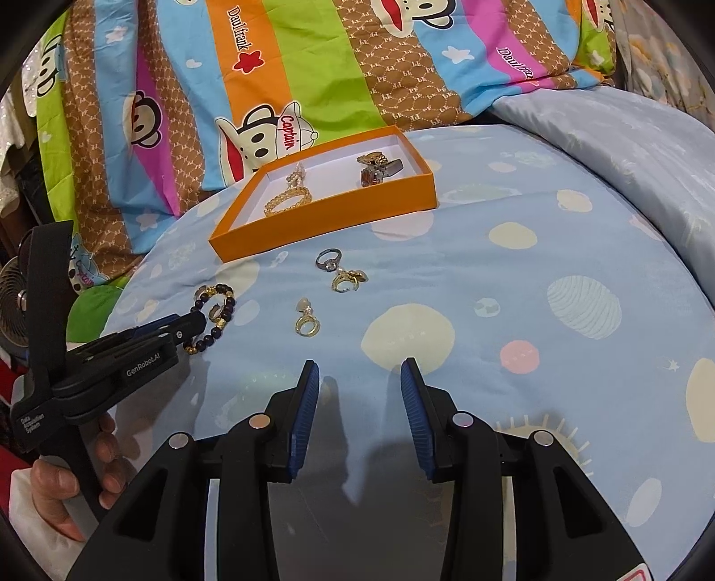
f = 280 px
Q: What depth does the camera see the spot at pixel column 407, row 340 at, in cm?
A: around 14.1 centimetres
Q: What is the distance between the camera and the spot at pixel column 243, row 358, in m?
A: around 0.166 metres
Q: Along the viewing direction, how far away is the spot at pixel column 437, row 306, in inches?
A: around 5.9 inches
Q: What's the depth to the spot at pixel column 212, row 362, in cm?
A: around 17.3 centimetres
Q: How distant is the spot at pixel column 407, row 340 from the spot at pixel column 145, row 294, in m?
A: around 0.340 metres
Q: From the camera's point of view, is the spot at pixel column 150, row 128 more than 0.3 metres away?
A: yes
